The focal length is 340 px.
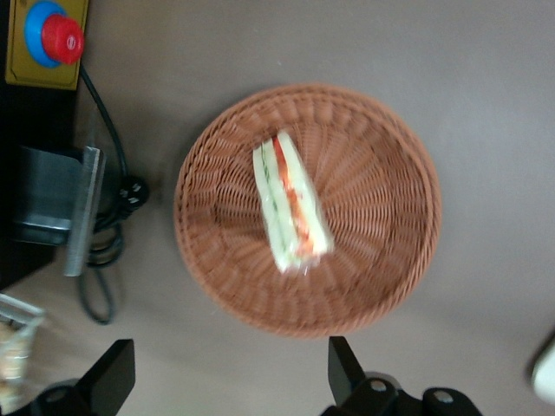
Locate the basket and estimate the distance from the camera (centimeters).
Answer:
[381, 259], 41.4 centimeters

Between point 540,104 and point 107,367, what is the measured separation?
0.470 meters

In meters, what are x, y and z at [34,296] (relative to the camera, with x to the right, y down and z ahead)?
(-0.348, 0.120, 0.474)

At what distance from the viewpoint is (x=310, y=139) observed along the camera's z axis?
387 mm

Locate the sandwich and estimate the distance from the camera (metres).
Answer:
(291, 204), 0.328 metres

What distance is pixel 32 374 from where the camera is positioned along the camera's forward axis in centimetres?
50.7

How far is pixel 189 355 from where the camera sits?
485mm

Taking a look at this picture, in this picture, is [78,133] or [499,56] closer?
[499,56]

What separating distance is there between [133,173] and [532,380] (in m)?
0.602

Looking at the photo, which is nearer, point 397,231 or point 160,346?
point 397,231

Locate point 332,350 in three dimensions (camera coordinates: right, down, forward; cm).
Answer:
(2.2, 5.7, 13.7)

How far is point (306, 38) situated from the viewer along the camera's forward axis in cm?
37.2

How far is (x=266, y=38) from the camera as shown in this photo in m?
0.374

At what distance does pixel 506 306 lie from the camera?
17.23 inches

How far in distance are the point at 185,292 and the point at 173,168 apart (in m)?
0.169

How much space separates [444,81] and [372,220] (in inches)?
6.92

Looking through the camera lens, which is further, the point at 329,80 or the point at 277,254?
the point at 329,80

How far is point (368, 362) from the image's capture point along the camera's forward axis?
471mm

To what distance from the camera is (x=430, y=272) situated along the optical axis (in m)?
0.431
